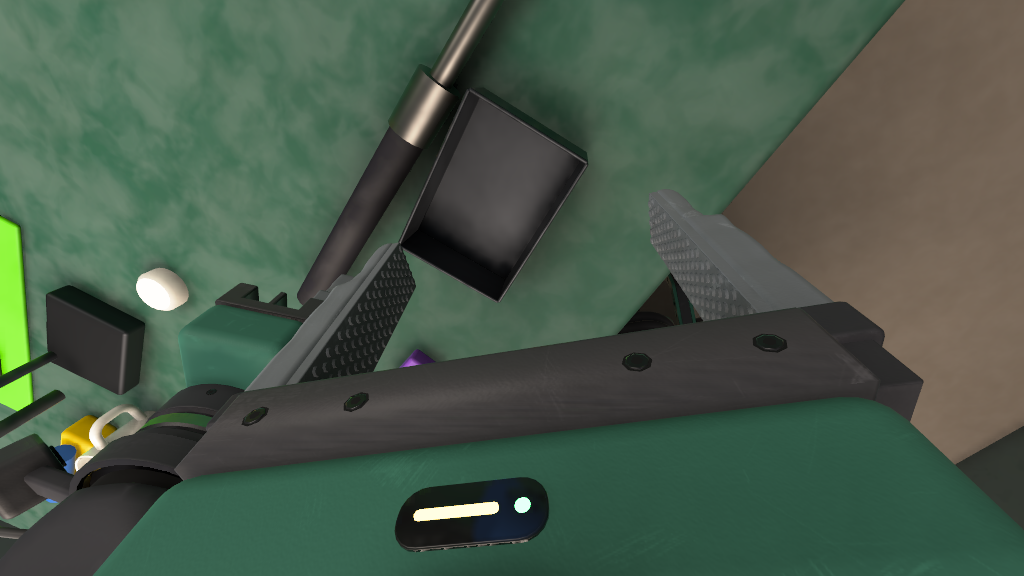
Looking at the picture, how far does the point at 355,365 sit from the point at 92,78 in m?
0.47

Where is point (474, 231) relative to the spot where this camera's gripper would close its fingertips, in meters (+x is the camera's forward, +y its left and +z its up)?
(0.199, 0.041, 0.033)

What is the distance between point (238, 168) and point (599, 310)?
0.38 m

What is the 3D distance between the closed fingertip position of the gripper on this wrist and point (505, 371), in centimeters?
11.7

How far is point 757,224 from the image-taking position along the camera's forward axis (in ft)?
3.60

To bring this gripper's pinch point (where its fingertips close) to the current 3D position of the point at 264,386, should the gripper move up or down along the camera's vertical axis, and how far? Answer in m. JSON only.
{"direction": "down", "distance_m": 0.046}

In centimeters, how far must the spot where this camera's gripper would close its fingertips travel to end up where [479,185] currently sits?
19.6

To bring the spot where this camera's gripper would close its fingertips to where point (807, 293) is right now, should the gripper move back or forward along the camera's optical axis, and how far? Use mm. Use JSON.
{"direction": "back", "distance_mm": 95}

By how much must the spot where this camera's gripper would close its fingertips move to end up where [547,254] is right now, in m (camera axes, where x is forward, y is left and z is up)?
(0.204, -0.028, 0.011)

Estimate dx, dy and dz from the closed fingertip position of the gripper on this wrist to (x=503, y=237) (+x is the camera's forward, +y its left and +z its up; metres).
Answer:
(0.198, 0.014, 0.027)

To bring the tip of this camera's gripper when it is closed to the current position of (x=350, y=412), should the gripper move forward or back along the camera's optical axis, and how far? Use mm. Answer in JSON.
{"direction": "back", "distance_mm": 112}

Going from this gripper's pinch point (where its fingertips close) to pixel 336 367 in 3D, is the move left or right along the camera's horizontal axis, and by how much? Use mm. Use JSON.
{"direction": "left", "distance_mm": 58}

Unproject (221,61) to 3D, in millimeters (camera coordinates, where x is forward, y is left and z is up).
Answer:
(354, 252, 197)

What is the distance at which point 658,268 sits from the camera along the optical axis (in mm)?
379

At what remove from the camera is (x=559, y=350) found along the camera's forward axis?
75 mm

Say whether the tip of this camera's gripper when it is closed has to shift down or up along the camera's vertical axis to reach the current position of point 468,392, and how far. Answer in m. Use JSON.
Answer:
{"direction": "down", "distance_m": 0.038}

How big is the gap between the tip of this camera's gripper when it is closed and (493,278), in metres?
0.21

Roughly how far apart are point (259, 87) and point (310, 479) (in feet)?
1.35

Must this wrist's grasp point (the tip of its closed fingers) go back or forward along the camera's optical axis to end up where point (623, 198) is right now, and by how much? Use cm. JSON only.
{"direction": "forward", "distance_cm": 17.1}

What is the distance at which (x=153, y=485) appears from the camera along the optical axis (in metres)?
0.15
